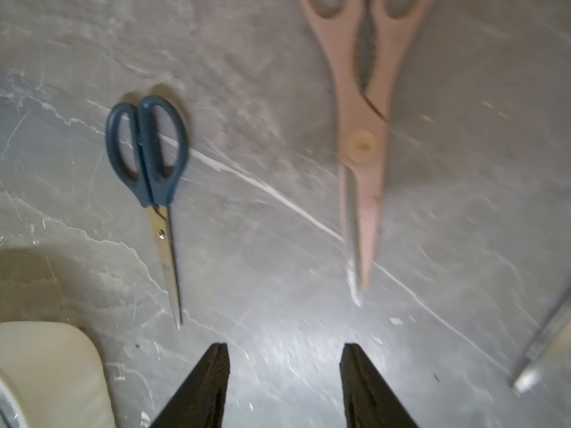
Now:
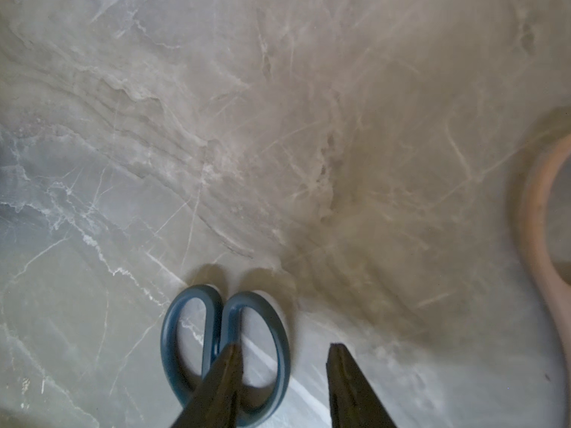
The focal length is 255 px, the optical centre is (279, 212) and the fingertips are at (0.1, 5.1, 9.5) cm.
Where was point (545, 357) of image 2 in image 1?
[325, 78]
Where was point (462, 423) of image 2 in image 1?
[290, 139]
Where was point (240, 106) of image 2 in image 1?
out of view
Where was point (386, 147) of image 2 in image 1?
out of view
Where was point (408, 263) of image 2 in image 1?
[245, 45]
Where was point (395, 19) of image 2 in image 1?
out of view
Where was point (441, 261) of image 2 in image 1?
[264, 35]
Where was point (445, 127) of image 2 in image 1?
out of view
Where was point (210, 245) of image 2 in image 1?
[126, 78]
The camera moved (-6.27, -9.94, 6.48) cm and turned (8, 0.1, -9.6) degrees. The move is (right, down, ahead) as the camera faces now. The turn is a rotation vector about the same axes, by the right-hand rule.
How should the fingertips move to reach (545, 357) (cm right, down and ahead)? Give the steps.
Match in image 1: (325, 78)
Lens distortion: small, but non-square pixels can throw off triangulation
Estimated depth ≈ 9.7 cm
Right of the camera ≈ 10.1 cm
Down from the camera ≈ 5.1 cm
Offset = (right, down, depth) - fingertips = (10.1, 5.1, 9.7) - (0.1, 5.1, 9.5) = (10.0, 0.0, 0.2) cm
Is that point where the fingertips would close? no
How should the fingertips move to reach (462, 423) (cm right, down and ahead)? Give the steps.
Match in image 1: (290, 139)
Lens distortion: small, but non-square pixels can throw off triangulation
Estimated depth ≈ 10.3 cm
Right of the camera ≈ 7.4 cm
Down from the camera ≈ 8.0 cm
Offset = (right, down, depth) - fingertips = (7.4, 8.0, 10.3) - (0.1, 5.1, 9.5) = (7.3, 2.9, 0.8) cm
Is that point where the fingertips would close? no
